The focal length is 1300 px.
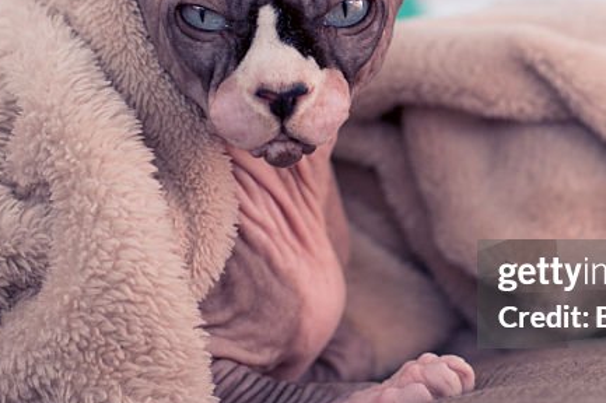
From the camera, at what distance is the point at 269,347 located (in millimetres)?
782

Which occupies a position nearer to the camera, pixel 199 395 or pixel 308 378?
pixel 199 395

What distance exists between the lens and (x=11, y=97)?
74 cm

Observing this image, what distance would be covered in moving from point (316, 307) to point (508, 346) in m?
0.18

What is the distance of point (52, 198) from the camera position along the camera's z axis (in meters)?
0.71

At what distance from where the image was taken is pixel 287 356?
31.2 inches

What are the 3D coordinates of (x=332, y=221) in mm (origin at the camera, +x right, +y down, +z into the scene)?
(20, 13, 866)

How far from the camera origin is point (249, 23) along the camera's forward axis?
67 cm

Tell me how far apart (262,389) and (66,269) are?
0.14 metres

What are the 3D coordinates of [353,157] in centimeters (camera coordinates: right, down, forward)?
(4, -3, 93)

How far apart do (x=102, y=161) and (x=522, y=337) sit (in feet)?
1.14

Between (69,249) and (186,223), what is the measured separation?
0.07 meters

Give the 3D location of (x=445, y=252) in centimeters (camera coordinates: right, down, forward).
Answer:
(10, 4, 90)

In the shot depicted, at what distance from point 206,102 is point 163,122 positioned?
5 centimetres

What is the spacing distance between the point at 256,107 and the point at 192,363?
0.15 meters

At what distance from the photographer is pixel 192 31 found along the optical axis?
2.26ft

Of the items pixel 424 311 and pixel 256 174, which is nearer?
pixel 256 174

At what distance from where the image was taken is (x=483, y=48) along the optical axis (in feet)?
2.89

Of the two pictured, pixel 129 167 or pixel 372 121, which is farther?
pixel 372 121

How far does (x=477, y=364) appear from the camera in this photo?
869mm

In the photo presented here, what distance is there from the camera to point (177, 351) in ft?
2.29
